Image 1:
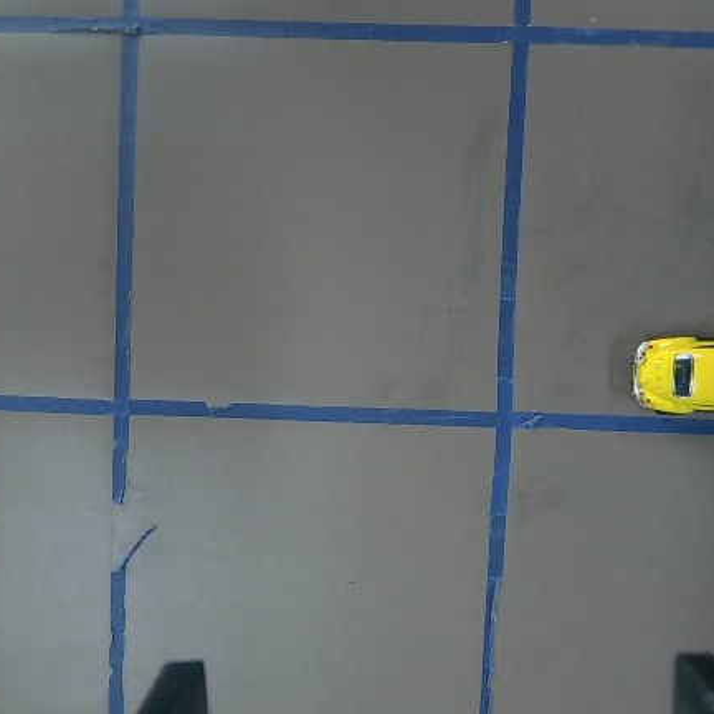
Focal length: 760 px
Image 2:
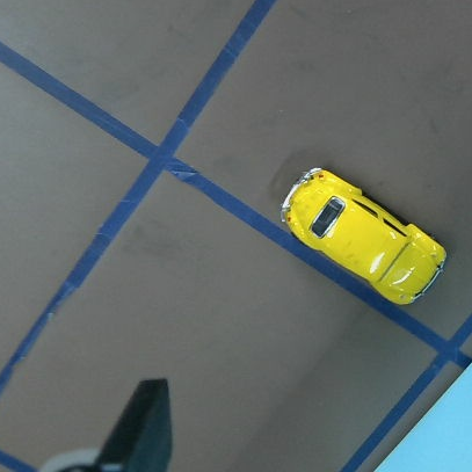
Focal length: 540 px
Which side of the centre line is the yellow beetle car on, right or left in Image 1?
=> right
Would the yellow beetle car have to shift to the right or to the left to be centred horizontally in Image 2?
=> left
